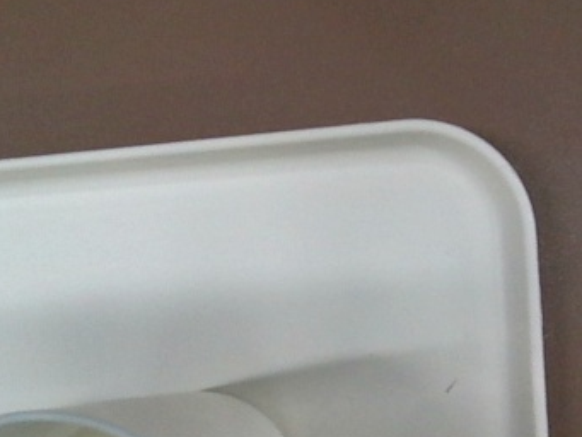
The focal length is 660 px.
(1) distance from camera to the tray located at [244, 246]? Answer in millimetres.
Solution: Maybe 201 mm.
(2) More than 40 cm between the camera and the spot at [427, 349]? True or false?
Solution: False
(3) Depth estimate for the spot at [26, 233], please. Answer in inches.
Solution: The camera is 8.6 in from the spot at [26, 233].
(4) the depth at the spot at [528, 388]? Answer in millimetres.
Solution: The camera is 175 mm from the spot at [528, 388].
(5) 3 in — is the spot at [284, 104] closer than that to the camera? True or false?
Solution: False
